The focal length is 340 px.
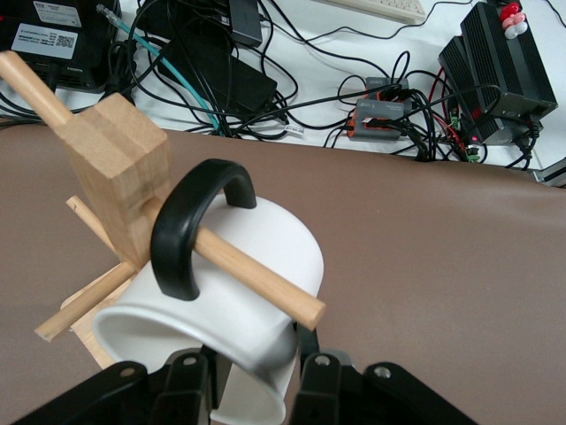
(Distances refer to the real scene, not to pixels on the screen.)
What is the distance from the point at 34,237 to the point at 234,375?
359 mm

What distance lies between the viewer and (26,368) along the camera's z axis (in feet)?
1.16

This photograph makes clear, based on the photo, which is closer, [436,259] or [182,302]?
[182,302]

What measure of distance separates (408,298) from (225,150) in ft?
1.15

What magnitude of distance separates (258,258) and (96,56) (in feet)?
1.69

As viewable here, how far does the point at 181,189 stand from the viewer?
12.2 centimetres

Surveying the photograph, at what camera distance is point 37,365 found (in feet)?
1.17

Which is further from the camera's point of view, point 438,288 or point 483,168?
point 483,168

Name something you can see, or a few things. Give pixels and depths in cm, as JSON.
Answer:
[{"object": "cup", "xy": [232, 297], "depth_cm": 13.6}]

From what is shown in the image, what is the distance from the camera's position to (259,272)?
12.3 cm

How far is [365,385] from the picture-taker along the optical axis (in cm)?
11.0

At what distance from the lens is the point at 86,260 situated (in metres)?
0.41

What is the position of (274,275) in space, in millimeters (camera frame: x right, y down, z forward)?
(-4, 21, 123)

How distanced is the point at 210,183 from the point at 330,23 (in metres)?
0.74

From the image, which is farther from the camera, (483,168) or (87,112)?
(483,168)

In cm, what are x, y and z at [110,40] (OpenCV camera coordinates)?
(-27.6, -27.6, 53.3)

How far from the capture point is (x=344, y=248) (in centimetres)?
51.0

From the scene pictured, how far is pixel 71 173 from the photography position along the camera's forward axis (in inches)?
17.71
